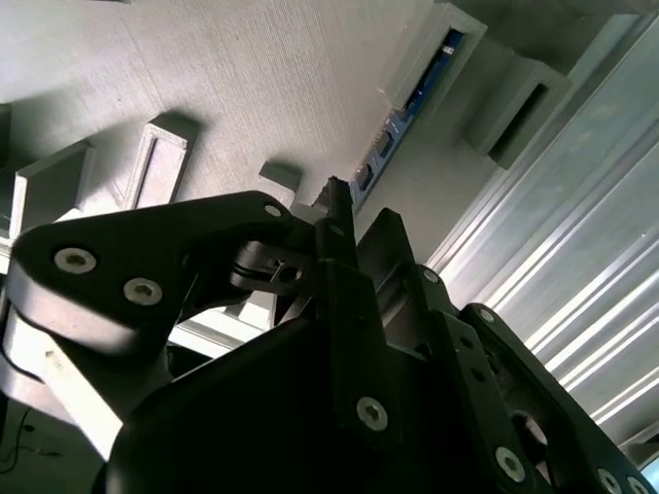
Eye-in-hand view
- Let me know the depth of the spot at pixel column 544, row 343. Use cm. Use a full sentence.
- Relative to the camera, the spot at pixel column 544, row 343 sits at a depth of 23.2 centimeters.
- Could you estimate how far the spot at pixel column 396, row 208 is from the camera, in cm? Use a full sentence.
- Seen from the camera, the spot at pixel column 396, row 208 lies at a depth of 18.5 centimeters.
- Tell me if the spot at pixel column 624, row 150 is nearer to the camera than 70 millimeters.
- no
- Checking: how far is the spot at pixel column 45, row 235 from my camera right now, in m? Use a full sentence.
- The camera sees the spot at pixel column 45, row 235 at a depth of 0.073 meters.
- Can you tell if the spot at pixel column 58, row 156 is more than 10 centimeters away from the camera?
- yes
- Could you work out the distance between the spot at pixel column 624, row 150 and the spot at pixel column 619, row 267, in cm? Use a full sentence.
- The distance of the spot at pixel column 624, row 150 from the spot at pixel column 619, row 267 is about 6.3 centimeters.
